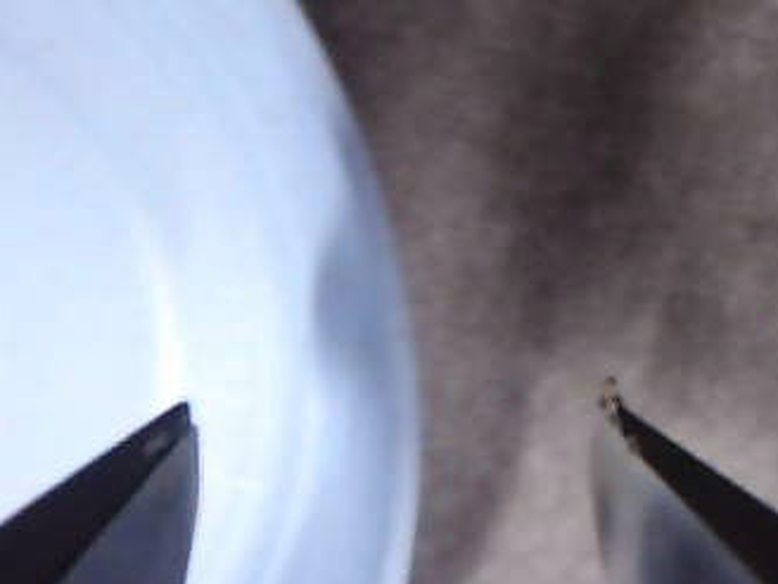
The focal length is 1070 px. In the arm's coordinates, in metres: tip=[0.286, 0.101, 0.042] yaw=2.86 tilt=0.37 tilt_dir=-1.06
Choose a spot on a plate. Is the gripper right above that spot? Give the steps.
Plate: pixel (1, 174)
Spot straight below the gripper: (461, 407)
Offset right in the image: about -0.072 m
Offset up in the image: about 0.031 m
Image right, in the arm's axes = (cos(yaw), sin(yaw)) = (cos(2.86), sin(2.86)) = (-0.961, 0.278)
Image up, in the arm's axes = (-sin(yaw), cos(yaw)) = (-0.278, -0.961)
Move = offset right * image right + offset up * image up = -0.072 * (-0.961, 0.278) + 0.031 * (-0.278, -0.961) = (0.061, -0.050) m
New position = tip + move = (0.286, 0.101) + (0.061, -0.050) = (0.347, 0.051) m
Distance to move = sqrt(0.061^2 + (-0.050)^2) = 0.079 m
Lined up (within 0.02 m)? 0.079 >= 0.02, so no
